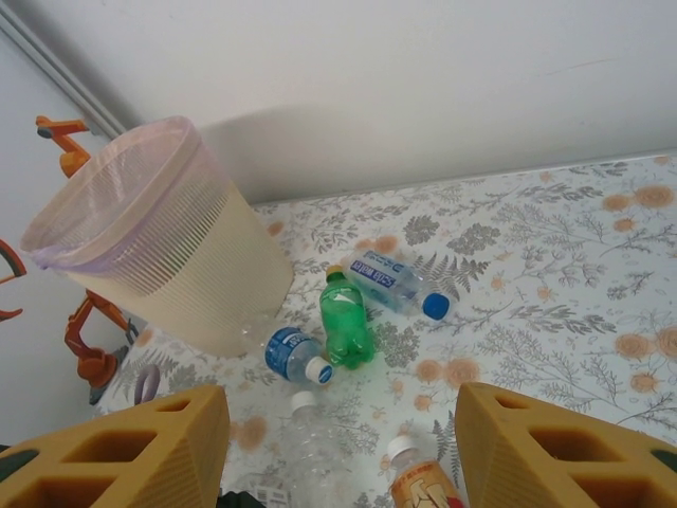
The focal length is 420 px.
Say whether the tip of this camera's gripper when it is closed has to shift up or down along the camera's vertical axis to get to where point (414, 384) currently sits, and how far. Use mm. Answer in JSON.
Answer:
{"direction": "down", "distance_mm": 126}

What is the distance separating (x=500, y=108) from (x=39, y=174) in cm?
80.3

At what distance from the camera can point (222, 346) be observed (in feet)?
2.10

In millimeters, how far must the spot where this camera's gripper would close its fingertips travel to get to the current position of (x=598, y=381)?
429

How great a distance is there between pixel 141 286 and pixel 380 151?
465 millimetres

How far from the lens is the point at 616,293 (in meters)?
0.47

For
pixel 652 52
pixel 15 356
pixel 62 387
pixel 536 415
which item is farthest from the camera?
pixel 62 387

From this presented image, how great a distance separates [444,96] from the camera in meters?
0.64

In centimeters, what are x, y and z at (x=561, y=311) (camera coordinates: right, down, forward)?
(25.7, 6.8, 48.0)

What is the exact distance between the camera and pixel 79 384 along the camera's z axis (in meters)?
0.80

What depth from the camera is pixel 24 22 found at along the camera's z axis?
0.72 meters

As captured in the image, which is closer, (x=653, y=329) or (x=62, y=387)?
(x=653, y=329)

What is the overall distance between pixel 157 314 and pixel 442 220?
1.433 ft

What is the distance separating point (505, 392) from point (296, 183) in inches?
33.34

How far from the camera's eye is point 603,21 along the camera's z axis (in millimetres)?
499

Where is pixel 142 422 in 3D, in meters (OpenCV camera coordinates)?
(-0.035, 0.030, 0.073)

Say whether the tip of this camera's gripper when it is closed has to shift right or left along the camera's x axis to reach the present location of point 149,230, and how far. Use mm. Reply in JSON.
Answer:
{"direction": "left", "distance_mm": 221}

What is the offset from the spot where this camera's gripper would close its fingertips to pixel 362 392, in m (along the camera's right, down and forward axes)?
(0.028, 0.143, 0.437)

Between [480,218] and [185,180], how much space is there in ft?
1.36

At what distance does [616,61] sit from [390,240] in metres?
0.38

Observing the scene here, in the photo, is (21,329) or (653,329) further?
(21,329)

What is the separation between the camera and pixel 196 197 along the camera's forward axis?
1.728ft

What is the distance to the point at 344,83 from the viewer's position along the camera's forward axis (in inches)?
26.48

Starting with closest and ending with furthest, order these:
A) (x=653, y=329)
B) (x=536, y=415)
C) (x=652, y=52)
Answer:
(x=536, y=415), (x=653, y=329), (x=652, y=52)

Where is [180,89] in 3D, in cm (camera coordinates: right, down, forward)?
(-30.5, -31.3, 79.2)

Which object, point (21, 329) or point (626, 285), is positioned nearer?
point (626, 285)

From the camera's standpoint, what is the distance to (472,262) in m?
0.58
